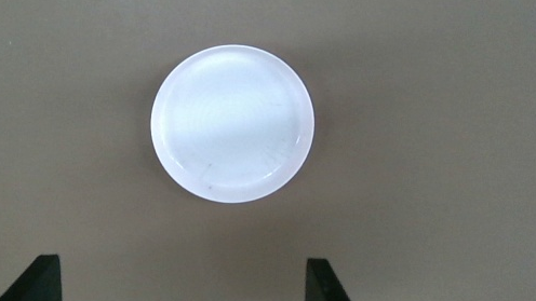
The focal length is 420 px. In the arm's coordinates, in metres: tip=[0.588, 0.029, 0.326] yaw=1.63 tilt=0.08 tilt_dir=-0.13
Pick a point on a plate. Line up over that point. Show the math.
Plate: pixel (231, 111)
Where the gripper would land: (206, 112)
Error right in the image ~ 0.029 m
Error up in the image ~ 0.000 m
Image right, in the arm's axes = (cos(yaw), sin(yaw)) = (cos(1.63), sin(1.63)) = (-0.059, 0.998)
Image up, in the arm's axes = (-sin(yaw), cos(yaw)) = (-0.998, -0.059)
Move = error right * image right + error up * image up = 0.029 * (-0.059, 0.998) + 0.000 * (-0.998, -0.059) = (-0.002, 0.029) m
Target = tip + move = (0.588, 0.029) + (-0.002, 0.029) = (0.586, 0.058) m
Length of the move = sqrt((-0.002)**2 + 0.029**2) = 0.029 m
Already lined up (within 0.02 m)? 0.029 >= 0.02, so no
